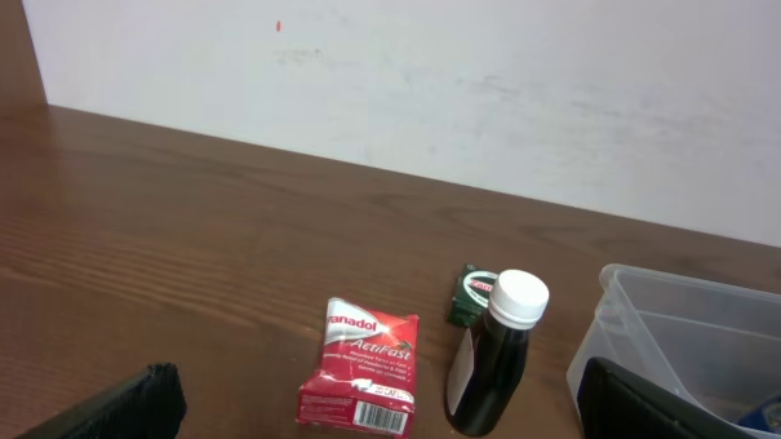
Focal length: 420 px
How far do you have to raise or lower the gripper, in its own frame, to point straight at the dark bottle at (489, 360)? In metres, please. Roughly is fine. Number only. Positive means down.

0.10

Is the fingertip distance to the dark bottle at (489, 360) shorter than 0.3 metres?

yes

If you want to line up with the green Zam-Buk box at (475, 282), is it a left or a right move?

right

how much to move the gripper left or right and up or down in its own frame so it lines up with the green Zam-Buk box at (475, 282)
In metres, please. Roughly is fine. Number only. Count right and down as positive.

0.09, 0.13

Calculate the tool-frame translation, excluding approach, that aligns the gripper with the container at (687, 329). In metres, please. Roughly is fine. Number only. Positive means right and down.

0.22, 0.11

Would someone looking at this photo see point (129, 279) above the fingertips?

yes

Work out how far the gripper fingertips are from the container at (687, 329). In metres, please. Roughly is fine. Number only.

0.29

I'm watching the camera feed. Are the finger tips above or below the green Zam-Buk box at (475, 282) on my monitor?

below

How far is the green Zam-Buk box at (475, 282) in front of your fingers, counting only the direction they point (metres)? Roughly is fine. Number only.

0.25

